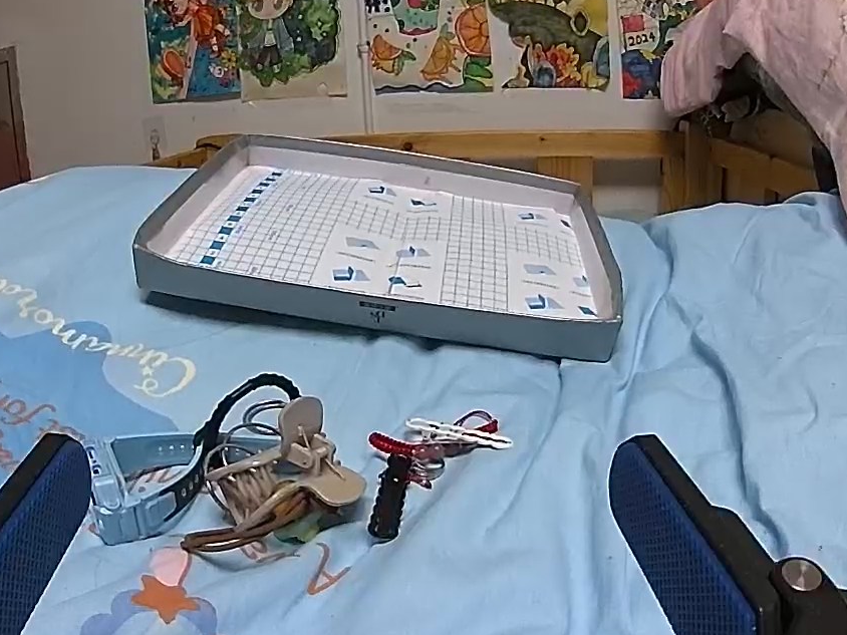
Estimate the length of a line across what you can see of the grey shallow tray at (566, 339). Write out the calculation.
Real size ≈ 37.4 cm
Edge pixels: (161, 204), (621, 278)
Size in the image = √((621 - 161)² + (278 - 204)²) = 466 px
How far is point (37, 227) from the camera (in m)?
0.506
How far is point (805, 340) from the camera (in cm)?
29.9
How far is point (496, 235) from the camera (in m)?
0.524
